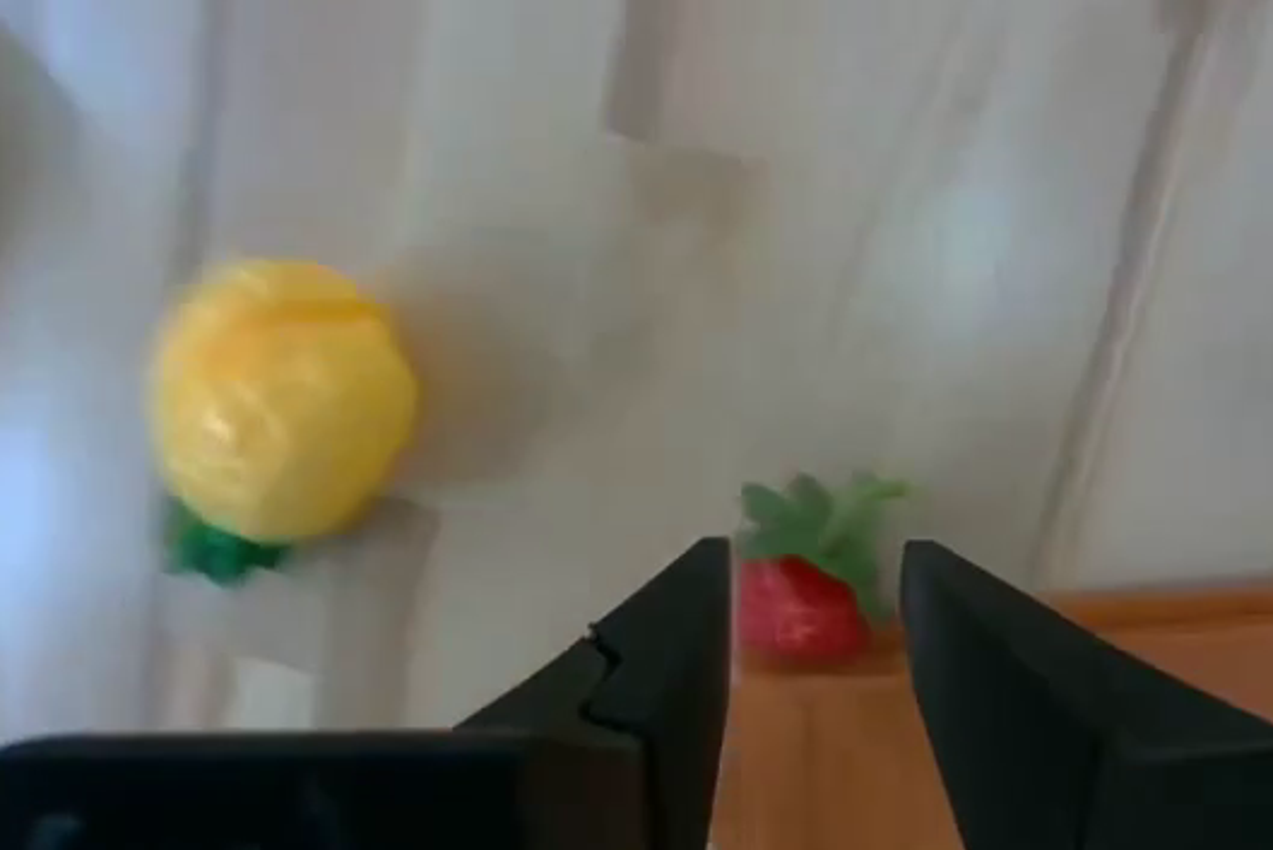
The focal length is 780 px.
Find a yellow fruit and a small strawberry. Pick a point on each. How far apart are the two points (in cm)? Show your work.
Yellow fruit: pixel (285, 379), depth ≈ 14.5 cm
Small strawberry: pixel (807, 581), depth ≈ 17.0 cm
Difference across the image ≈ 10.9 cm
Depth difference = 17.0 - 14.5 = 2.5 cm
Total distance = √(difference across the image² + depth difference²) = √(10.9² + 2.5²) = 11.2 cm
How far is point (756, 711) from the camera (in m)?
0.171
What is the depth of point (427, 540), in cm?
19.5
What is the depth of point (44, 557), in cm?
20.3
